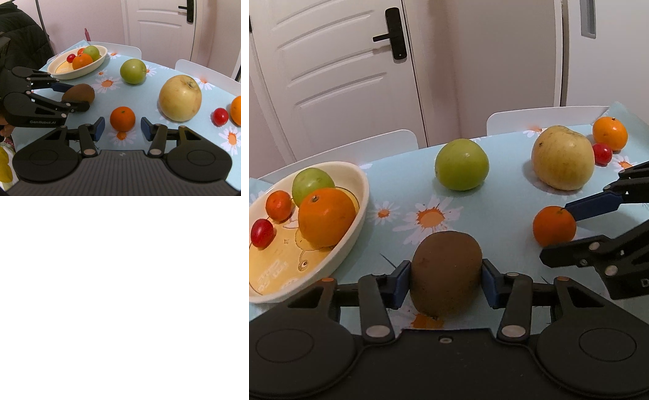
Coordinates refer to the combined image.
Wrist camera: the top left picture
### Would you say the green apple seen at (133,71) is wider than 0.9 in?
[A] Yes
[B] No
A

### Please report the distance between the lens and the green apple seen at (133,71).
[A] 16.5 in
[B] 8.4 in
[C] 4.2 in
B

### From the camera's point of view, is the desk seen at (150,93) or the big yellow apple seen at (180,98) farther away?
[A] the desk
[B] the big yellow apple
A

